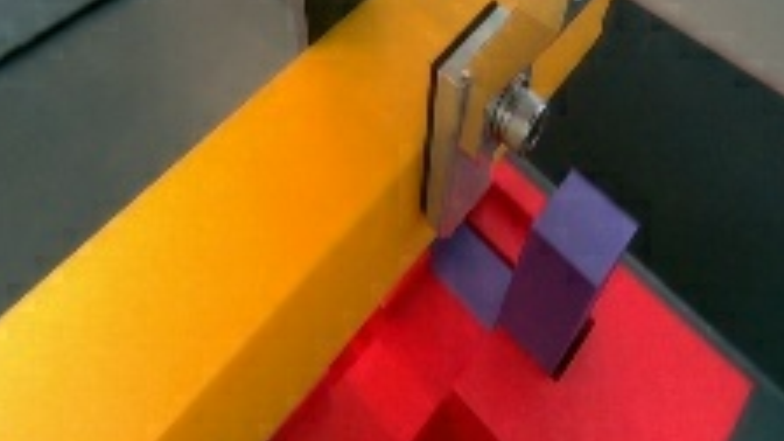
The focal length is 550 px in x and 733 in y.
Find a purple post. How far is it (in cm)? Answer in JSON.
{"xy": [572, 250], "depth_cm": 20.1}
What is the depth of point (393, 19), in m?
0.140
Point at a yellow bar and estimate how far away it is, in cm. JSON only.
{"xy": [110, 407], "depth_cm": 9.2}
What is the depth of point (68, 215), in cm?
33.2
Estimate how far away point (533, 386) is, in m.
0.237
